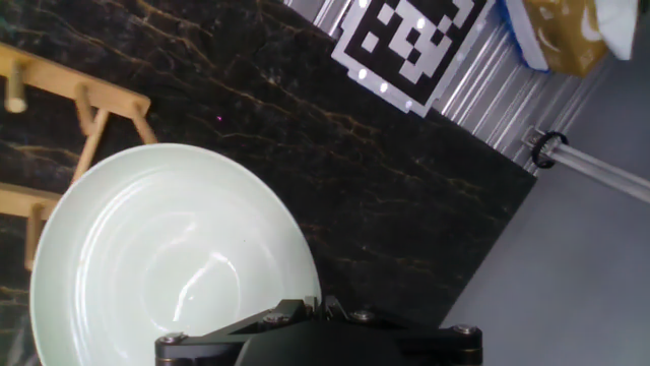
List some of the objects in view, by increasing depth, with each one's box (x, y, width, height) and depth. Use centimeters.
wooden dish rack: [0, 44, 157, 226], 38.9 cm
black and white marker board: [332, 0, 163, 117], 54.3 cm
metal rod: [545, 143, 105, 60], 65.6 cm

